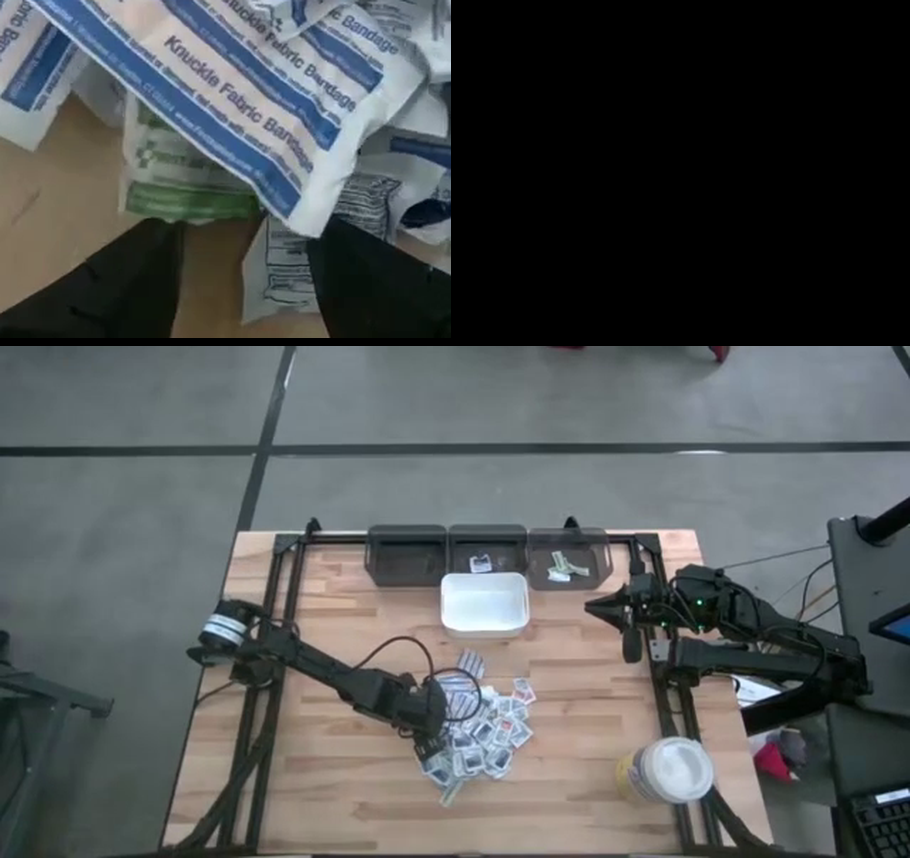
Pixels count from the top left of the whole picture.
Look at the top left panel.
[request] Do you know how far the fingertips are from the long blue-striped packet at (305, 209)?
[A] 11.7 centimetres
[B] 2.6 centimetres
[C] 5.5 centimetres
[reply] [B] 2.6 centimetres
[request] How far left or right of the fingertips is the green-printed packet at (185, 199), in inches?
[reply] Left by 0.5 inches.
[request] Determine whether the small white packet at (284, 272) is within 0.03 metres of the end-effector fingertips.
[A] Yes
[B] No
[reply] [A] Yes
